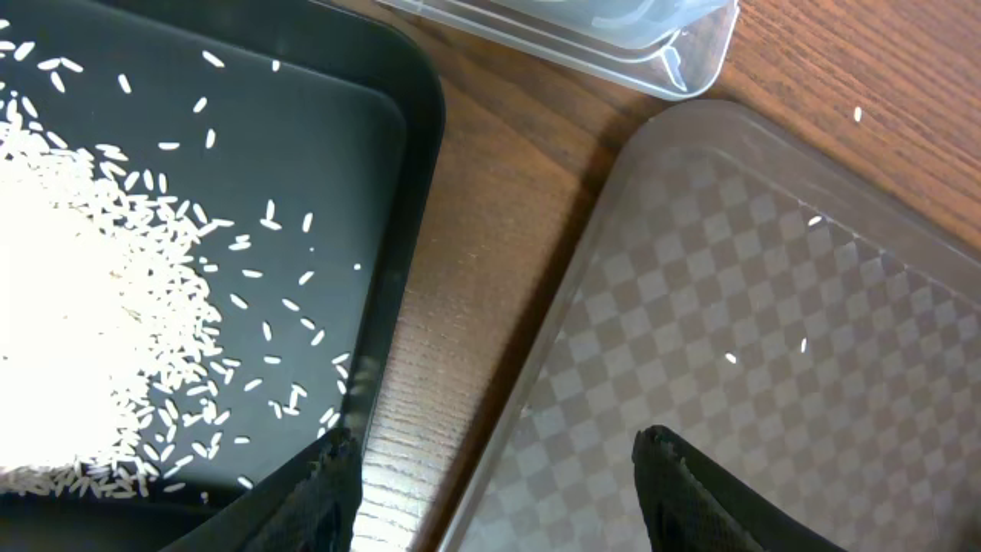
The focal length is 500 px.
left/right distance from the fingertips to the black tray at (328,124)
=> Left: 5.9 cm
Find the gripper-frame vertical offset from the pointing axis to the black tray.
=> Up: 4.2 cm
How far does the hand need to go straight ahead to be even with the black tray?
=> 11.4 cm
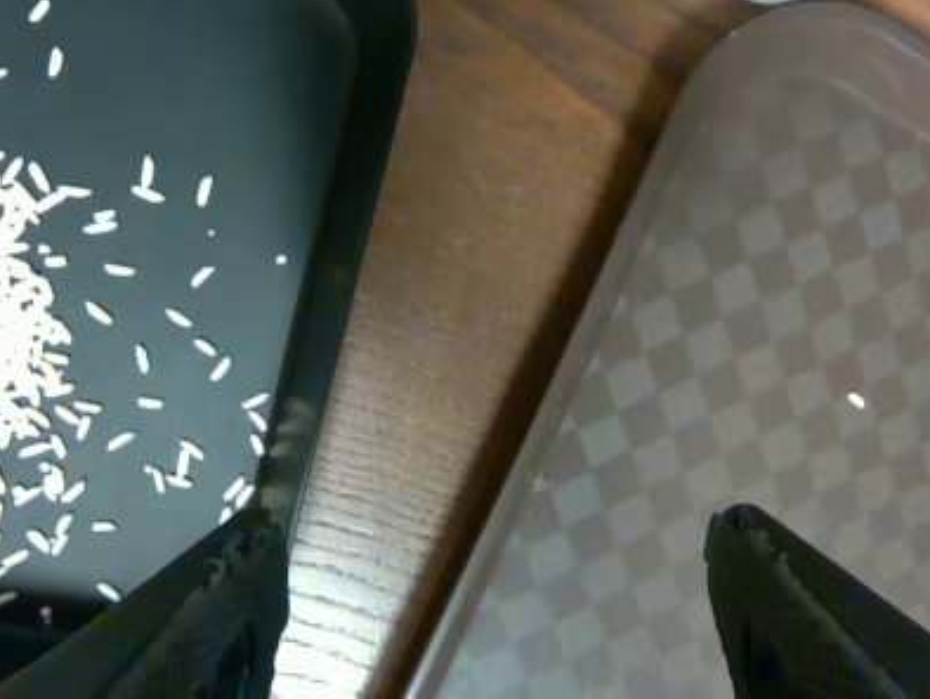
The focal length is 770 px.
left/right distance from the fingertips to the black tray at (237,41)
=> Left: 5.9 cm
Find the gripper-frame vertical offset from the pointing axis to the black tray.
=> Up: 4.2 cm
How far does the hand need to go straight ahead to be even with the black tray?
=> 11.4 cm
